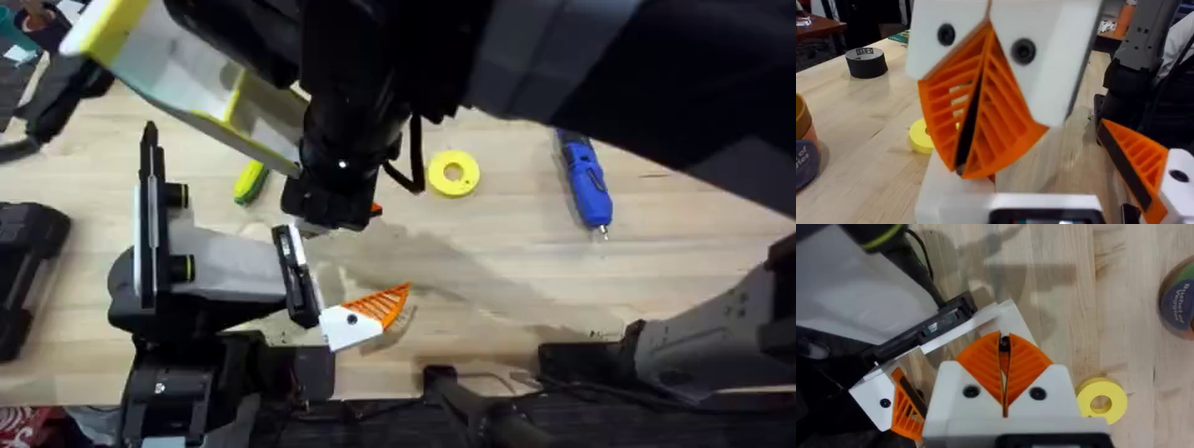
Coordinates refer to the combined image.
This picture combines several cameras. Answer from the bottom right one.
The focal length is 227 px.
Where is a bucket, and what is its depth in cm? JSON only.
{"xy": [1178, 298], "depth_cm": 31.0}
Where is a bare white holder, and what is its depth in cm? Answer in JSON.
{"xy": [962, 330], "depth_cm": 18.2}
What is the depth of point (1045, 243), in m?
0.35
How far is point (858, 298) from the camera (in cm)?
12.5
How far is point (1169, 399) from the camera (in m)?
0.41
